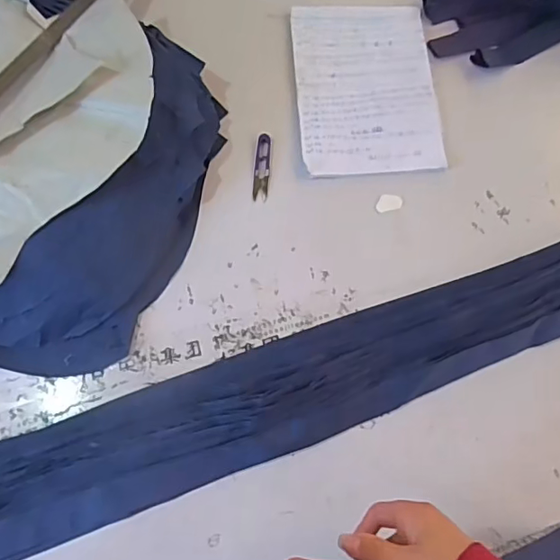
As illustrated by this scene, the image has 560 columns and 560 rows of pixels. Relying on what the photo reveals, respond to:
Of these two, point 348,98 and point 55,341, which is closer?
point 55,341

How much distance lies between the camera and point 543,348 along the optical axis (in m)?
0.661

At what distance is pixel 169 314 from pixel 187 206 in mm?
154

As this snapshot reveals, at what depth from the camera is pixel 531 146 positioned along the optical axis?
78.8 cm

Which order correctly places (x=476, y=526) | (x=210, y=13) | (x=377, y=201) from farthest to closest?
(x=210, y=13) > (x=377, y=201) > (x=476, y=526)

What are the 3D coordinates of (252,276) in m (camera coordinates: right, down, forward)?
(-0.038, -0.004, 0.716)

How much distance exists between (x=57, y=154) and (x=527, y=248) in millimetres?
630

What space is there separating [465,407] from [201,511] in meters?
0.345

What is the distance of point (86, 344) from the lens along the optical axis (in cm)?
68.1

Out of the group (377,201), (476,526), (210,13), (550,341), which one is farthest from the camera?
(210,13)

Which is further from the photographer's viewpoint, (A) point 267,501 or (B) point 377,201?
(B) point 377,201

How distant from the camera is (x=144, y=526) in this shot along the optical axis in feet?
2.027

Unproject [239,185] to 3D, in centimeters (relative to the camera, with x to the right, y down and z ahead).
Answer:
(-5.9, -13.6, 75.7)

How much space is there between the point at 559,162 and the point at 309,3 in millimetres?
475

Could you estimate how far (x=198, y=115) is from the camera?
732 millimetres

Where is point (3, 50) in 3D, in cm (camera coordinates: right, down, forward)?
(-37.4, -30.9, 70.6)

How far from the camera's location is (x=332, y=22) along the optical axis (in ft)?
2.746

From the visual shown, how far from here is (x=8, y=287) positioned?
0.650m

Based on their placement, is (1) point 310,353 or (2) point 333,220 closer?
(1) point 310,353

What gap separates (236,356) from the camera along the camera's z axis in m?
0.678

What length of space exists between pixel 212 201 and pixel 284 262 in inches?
5.49

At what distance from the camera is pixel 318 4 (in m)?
0.872

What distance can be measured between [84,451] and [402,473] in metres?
0.378
